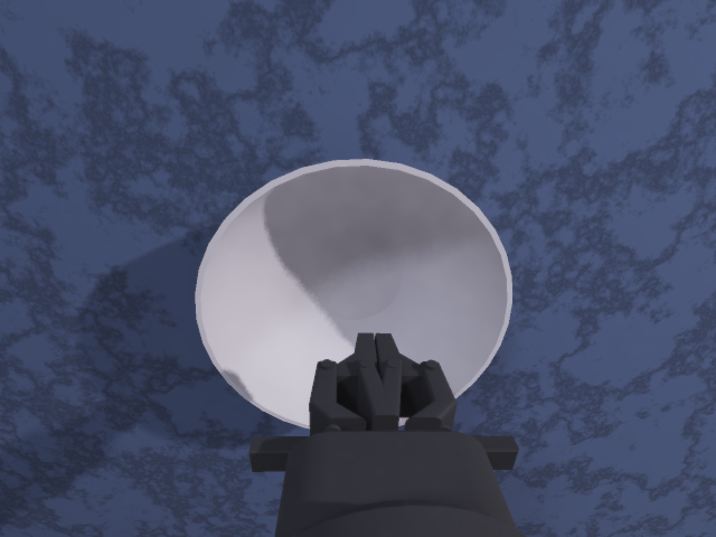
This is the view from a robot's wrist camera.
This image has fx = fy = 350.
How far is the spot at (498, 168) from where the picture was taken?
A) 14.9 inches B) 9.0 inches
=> B
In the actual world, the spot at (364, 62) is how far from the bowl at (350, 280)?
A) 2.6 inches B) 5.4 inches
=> B
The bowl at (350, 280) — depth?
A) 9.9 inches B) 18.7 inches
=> A
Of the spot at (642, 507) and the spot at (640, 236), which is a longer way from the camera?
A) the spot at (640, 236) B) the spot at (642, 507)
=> B
